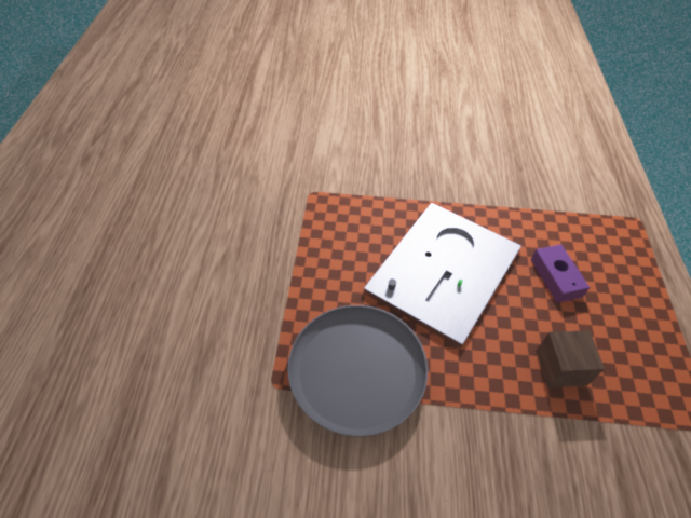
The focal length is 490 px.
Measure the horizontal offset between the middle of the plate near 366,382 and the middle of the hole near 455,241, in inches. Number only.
8

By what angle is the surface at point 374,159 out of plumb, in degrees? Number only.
90

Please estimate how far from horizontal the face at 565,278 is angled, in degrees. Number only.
0

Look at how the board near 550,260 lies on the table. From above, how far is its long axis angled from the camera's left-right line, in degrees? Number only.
76

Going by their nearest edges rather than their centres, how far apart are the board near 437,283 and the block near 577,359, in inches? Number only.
3

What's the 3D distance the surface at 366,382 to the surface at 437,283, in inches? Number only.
6

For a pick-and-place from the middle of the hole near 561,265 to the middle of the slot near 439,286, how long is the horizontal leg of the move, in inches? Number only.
6

